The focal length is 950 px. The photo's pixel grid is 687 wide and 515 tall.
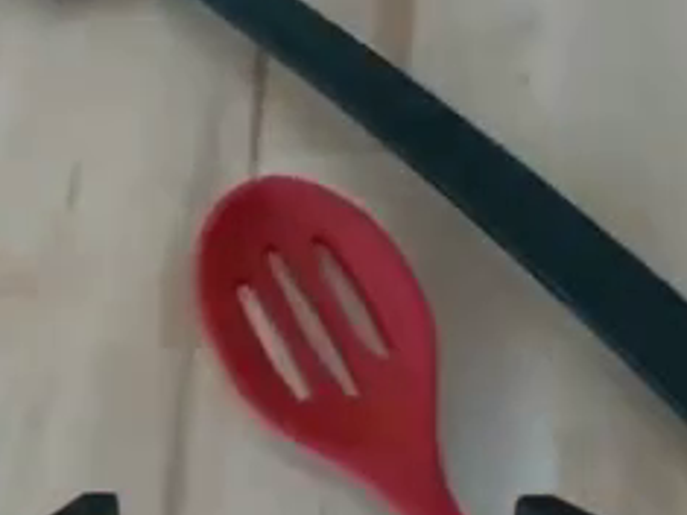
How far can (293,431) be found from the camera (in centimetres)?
24.1

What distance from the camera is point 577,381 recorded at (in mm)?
257

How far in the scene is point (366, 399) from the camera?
248mm

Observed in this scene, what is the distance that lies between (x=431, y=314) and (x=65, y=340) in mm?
104

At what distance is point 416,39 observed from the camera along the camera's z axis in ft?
1.00

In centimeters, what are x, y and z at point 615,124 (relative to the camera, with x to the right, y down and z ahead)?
(7.7, -3.7, 28.9)

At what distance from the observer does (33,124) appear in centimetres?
29.7

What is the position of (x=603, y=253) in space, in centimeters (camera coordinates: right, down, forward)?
(6.6, 0.0, 25.4)

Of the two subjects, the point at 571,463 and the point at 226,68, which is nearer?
the point at 571,463

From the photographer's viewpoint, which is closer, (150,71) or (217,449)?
(217,449)

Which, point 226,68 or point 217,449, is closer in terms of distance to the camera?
point 217,449

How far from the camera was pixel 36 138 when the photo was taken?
0.968ft

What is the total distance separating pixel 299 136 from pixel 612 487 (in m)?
0.13

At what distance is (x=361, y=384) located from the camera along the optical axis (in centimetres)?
25.2

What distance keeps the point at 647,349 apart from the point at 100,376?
5.74 inches

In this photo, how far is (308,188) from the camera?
267 millimetres

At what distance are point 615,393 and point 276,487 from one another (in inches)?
3.64

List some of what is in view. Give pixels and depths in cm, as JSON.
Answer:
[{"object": "red spoon", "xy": [320, 343], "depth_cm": 26.3}]
